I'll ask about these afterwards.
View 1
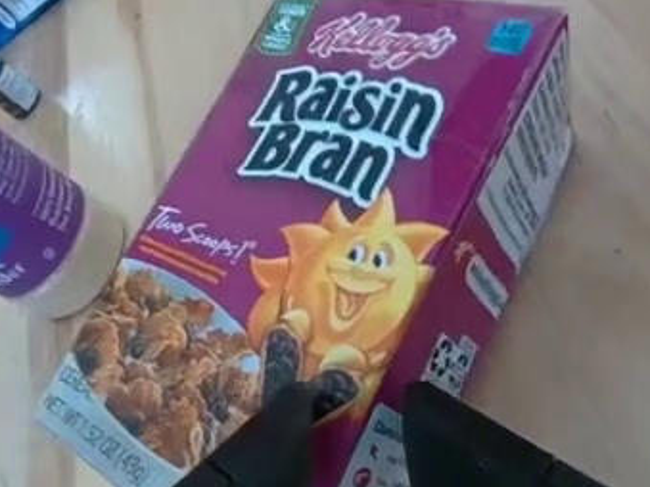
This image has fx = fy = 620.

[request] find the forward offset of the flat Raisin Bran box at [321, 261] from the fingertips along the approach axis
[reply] 1.6 cm
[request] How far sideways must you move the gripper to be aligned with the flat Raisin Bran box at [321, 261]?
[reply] 0.5 cm left
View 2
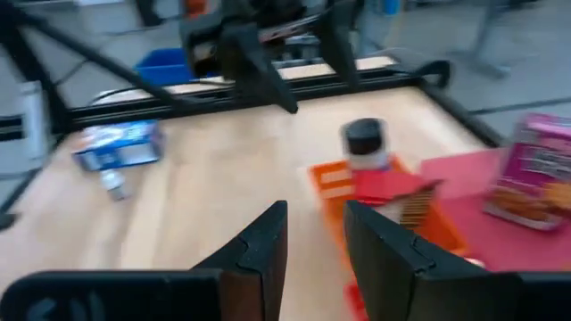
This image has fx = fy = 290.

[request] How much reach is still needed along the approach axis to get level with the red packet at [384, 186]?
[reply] 16.0 cm
